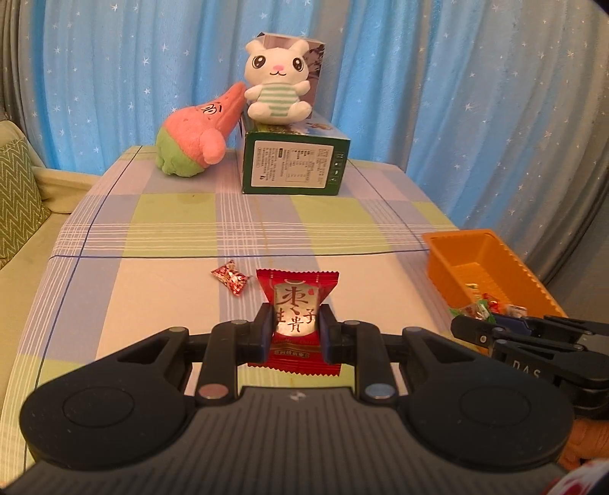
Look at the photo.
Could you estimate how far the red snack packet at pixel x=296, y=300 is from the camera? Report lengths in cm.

15.0 centimeters.

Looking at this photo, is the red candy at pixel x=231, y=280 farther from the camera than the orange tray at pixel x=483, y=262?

No.

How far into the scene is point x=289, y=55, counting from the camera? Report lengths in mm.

457 millimeters.

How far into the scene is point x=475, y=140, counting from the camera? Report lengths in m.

0.763 meters.

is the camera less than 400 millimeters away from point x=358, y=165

No.

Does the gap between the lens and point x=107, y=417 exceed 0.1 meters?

No.

